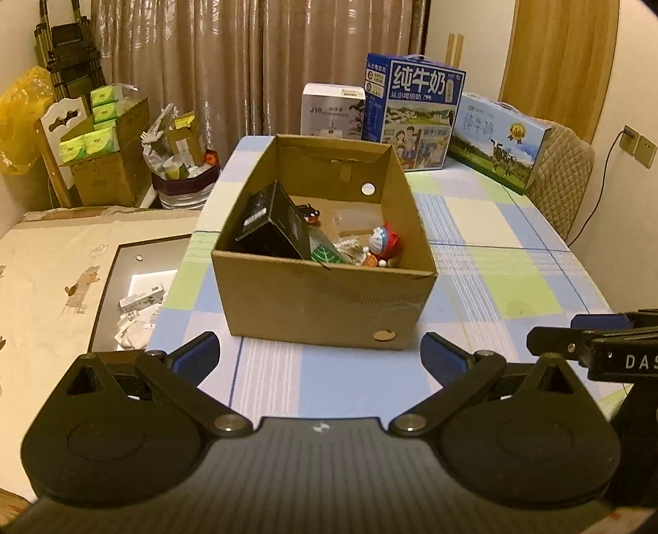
nearest to cam (the surface at [193, 178]|the surface at [405, 340]): The surface at [405, 340]
real distance the surface at [324, 77] to the surface at [225, 118]: 60.7 cm
the surface at [324, 77] depth from viewpoint: 144.2 cm
foreground pick, the surface at [143, 223] vs the surface at [225, 118]: The surface at [143, 223]
distance the surface at [193, 178] to the surface at [356, 43]: 106.9 cm
depth at the surface at [510, 300]: 42.3 cm
the surface at [356, 43] depth: 129.2 cm
est. distance the surface at [510, 300] to the surface at [143, 223]: 108.8 cm
